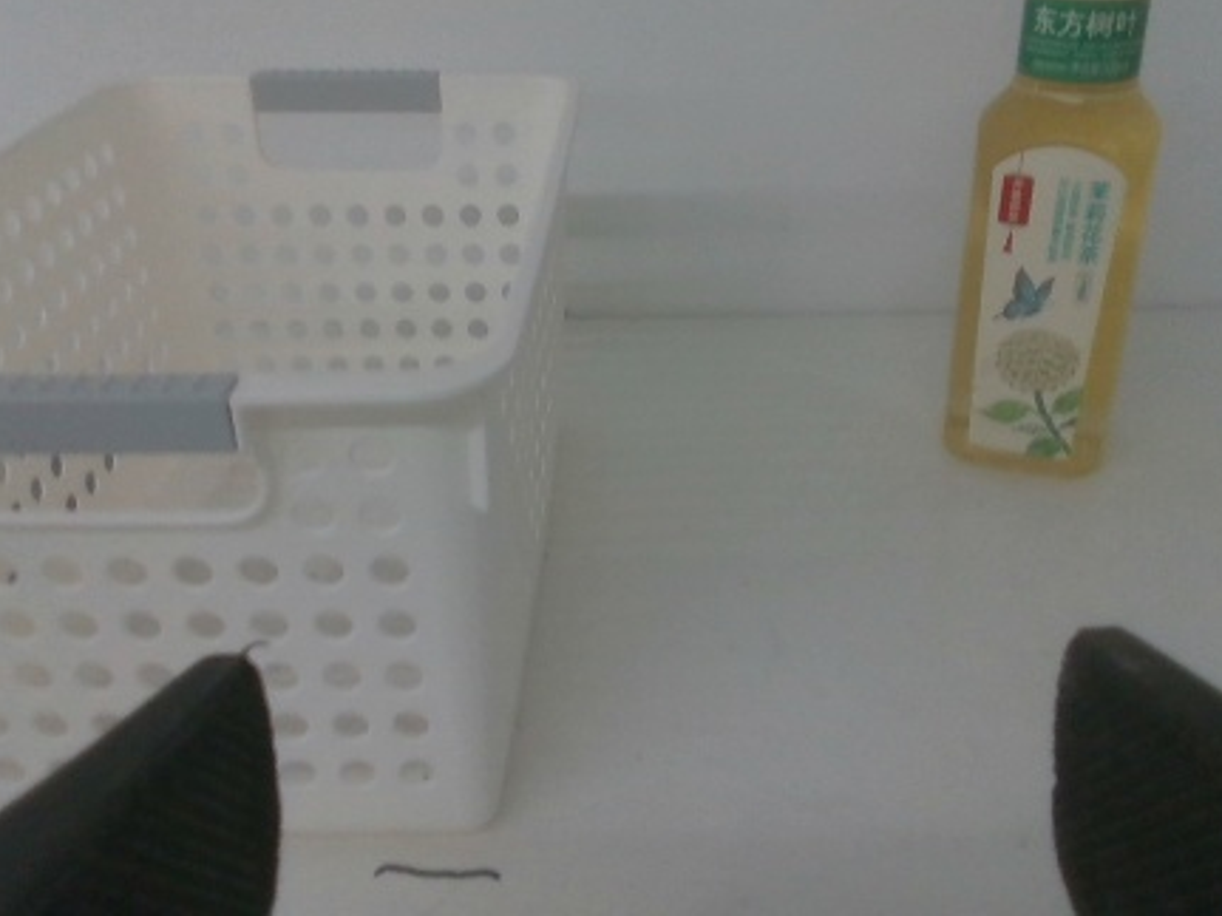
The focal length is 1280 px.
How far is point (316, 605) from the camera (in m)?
0.290
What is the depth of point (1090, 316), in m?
0.465
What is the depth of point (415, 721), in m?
0.314
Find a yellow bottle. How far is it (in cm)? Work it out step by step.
Pixel: (1056, 208)
Opposite edges: (976, 176), (1148, 197)
Apparent size = √((1148 − 976)² + (197 − 176)²) = 173 px
Real size ≈ 5.8 cm
Distance from the camera = focal length × real size ÷ apparent size = 1280 × 5.8 ÷ 173 = 42.9 cm
